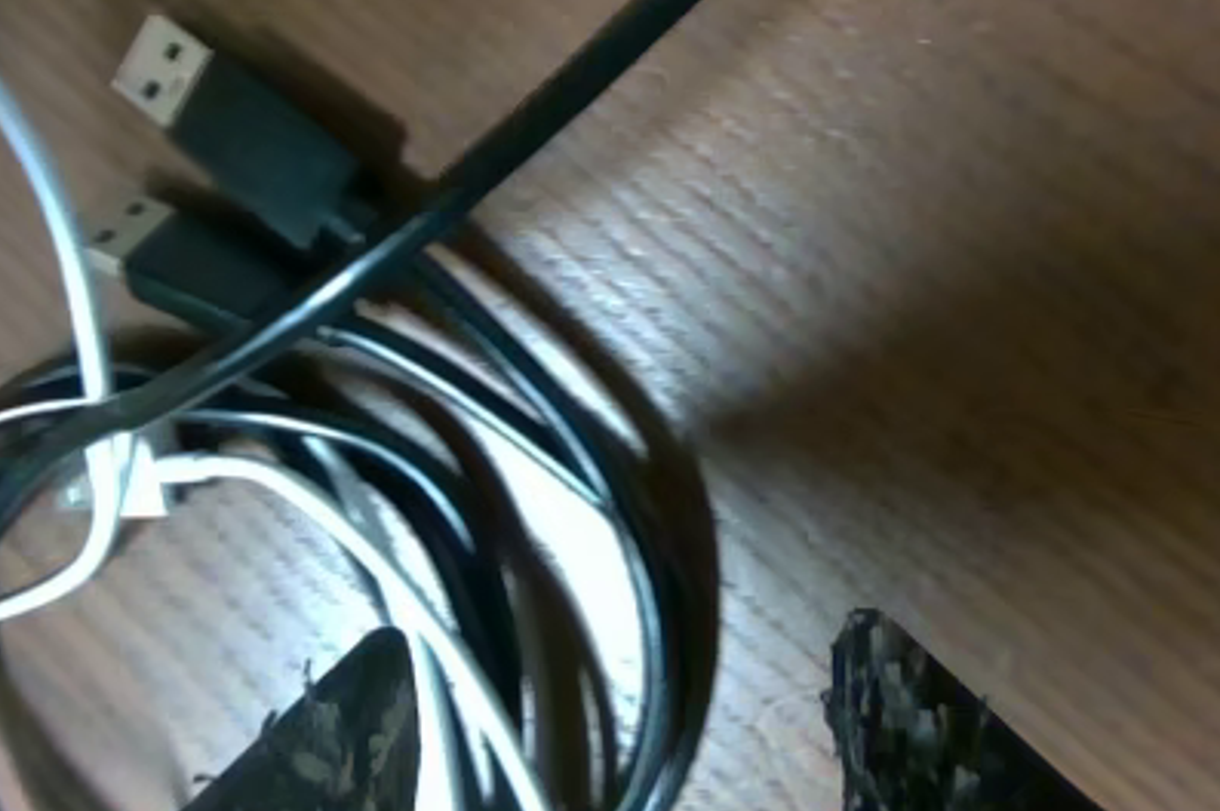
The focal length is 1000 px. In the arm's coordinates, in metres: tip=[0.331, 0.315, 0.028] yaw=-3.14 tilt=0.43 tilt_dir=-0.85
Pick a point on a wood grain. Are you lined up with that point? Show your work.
Wood grain: pixel (1064, 228)
Spot straight below the gripper: (672, 624)
Error right in the picture ≈ 0.042 m
Error up in the picture ≈ 0.049 m
Picture right, in the arm's axes = (cos(yaw), sin(yaw)) = (cos(-3.14), sin(-3.14)) = (-1.000, -0.002)
Picture up, in the arm's axes = (-sin(yaw), cos(yaw)) = (0.002, -1.000)
Move = error right × picture right + error up × picture up = 0.042 × (-1.000, -0.002) + 0.049 × (0.002, -1.000) = (-0.042, -0.049) m
Target = tip + move = (0.331, 0.315) + (-0.042, -0.049) = (0.289, 0.266) m
Distance to move = √((-0.042)² + (-0.049)²) = 0.065 m
Lined up (within 0.02 m)? 0.065 ≥ 0.02, so no
